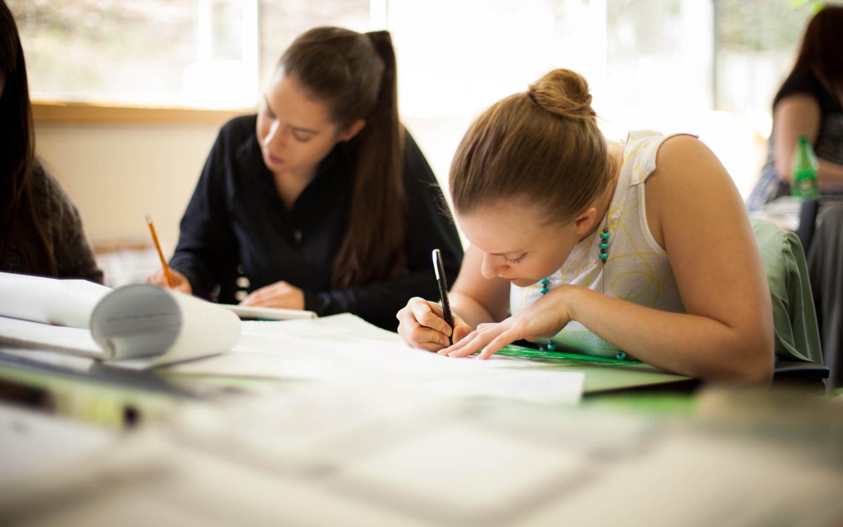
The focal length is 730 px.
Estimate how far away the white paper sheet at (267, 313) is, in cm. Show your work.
Endpoints: (222, 307), (317, 315)
Physical size: about 15.5 cm
Size in the image = sqrt((317 - 222)^2 + (315 - 307)^2) = 95 px
Depth = focal length * physical size / size in the image = 730 * 15.5 / 95 = 119.1 cm
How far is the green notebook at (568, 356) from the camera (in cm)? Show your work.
Endpoints: (498, 351), (638, 362)
Physical size: about 18.8 cm
Size in the image = sqrt((638 - 498)^2 + (362 - 351)^2) = 140 px
Depth = focal length * physical size / size in the image = 730 * 18.8 / 140 = 98.0 cm
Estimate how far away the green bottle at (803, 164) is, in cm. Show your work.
Endpoints: (805, 137), (805, 197)
Physical size: about 19.7 cm
Size in the image = 197 - 137 = 60 px
Depth = focal length * physical size / size in the image = 730 * 19.7 / 60 = 239.7 cm
